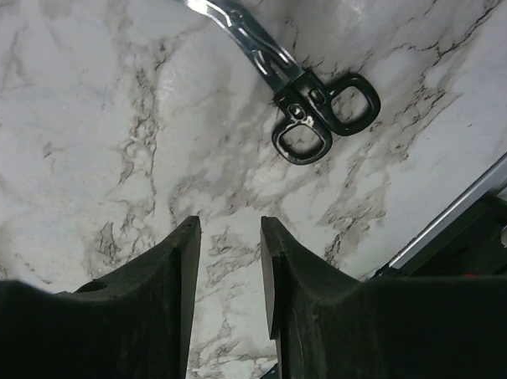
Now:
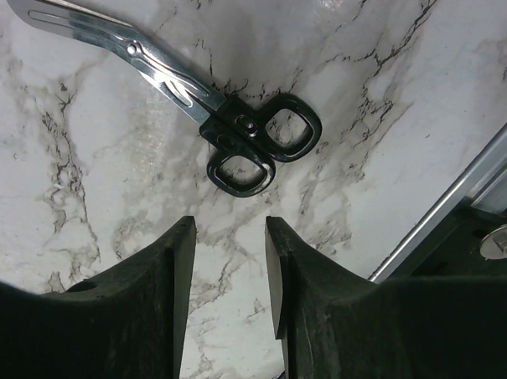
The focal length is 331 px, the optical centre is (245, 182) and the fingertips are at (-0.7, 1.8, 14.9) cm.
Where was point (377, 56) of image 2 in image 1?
[439, 48]
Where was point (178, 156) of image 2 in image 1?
[248, 120]
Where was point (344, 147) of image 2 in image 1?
[394, 128]
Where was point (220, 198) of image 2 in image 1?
[276, 164]
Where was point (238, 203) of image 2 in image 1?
[291, 171]
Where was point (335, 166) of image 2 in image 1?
[384, 144]
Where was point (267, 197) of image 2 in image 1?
[318, 168]
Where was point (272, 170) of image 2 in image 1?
[329, 142]
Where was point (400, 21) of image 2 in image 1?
[464, 19]
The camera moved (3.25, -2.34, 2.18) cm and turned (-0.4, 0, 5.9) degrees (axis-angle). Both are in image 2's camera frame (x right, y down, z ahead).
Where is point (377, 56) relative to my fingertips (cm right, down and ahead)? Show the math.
Same point in image 1: (439, 48)
Lens distortion: small
Corrected for the turn = (439, 48) rotated by (0.4, 0, -5.9) degrees = (425, 26)
Parallax in x = 425 - 377 = 48 px
Pixels from centre = 425 - 245 = 180 px
Depth = (focal length × move right - pixels from centre × move ahead) / parallax = (331 × 3.25 - 180 × 2.18) / 48 = (1075.75 - 392.4) / 48 = 683.35 / 48 = 14.2 cm
Right of the camera = (x - centre x) × depth / focal length = (377 - 245) × 14.2 / 331 = 5.7 cm
Down from the camera = (y - centre y) × depth / focal length = (56 - 182) × 14.2 / 331 = -5.4 cm
Offset = (right, down, depth) - fingertips = (5.7, -5.4, 14.2) - (-0.7, 1.8, 14.9) = (6.4, -7.2, -0.7) cm
Between the fingers? no
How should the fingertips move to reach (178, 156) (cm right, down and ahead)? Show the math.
Same point in image 1: (248, 120)
Lens distortion: small
Corrected for the turn = (248, 120) rotated by (0.4, 0, -5.9) degrees = (241, 118)
Parallax in x = 241 - 178 = 63 px
Pixels from centre = 241 - 245 = -4 px
Depth = (focal length × move right - pixels from centre × move ahead) / parallax = (331 × 3.25 - (-4) × 2.18) / 63 = (1075.75 - (-8.72)) / 63 = 1084.47 / 63 = 17.2 cm
Right of the camera = (x - centre x) × depth / focal length = (178 - 245) × 17.2 / 331 = -3.5 cm
Down from the camera = (y - centre y) × depth / focal length = (156 - 182) × 17.2 / 331 = -1.4 cm
Offset = (right, down, depth) - fingertips = (-3.5, -1.4, 17.2) - (-0.7, 1.8, 14.9) = (-2.8, -3.2, 2.3) cm
Between the fingers? no
